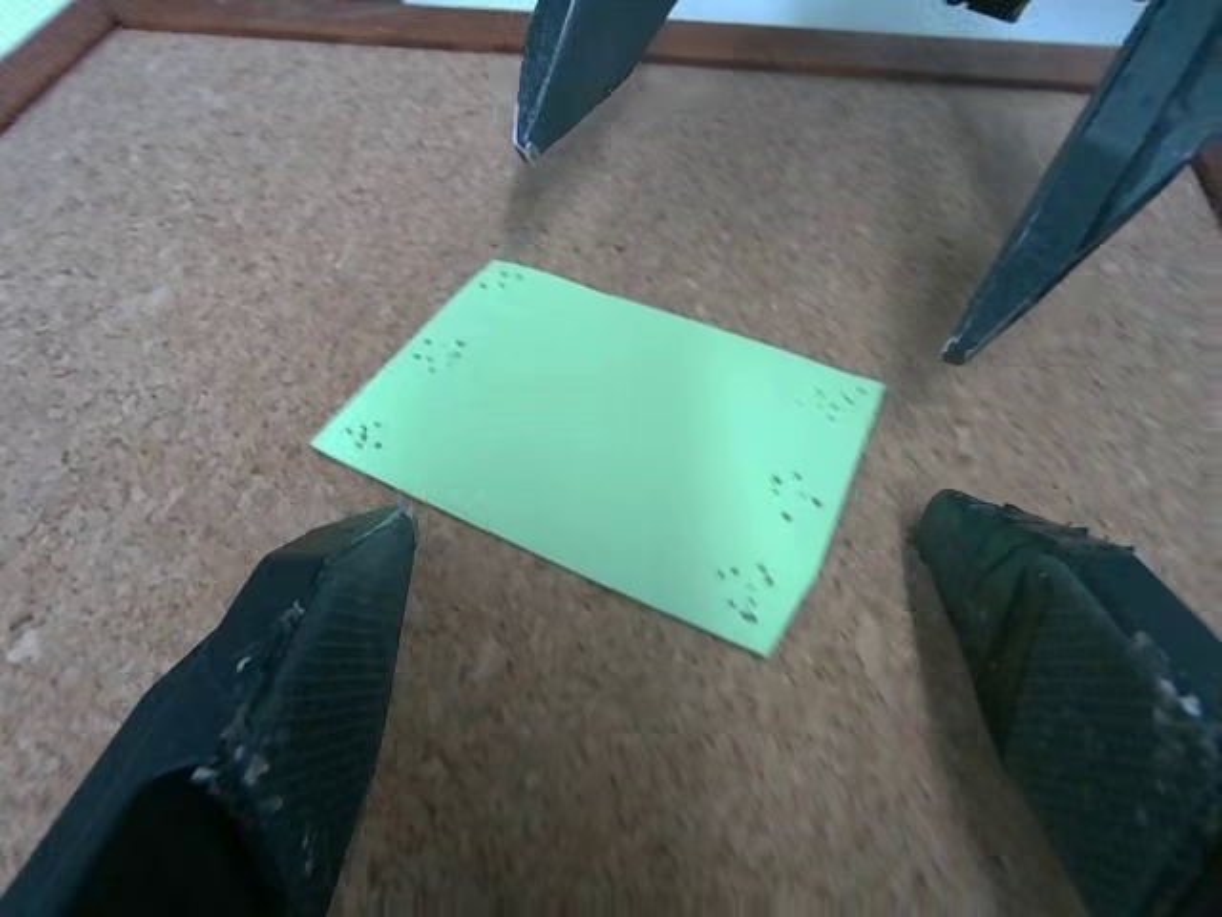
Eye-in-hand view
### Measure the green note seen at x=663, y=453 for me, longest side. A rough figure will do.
approx. 7 cm

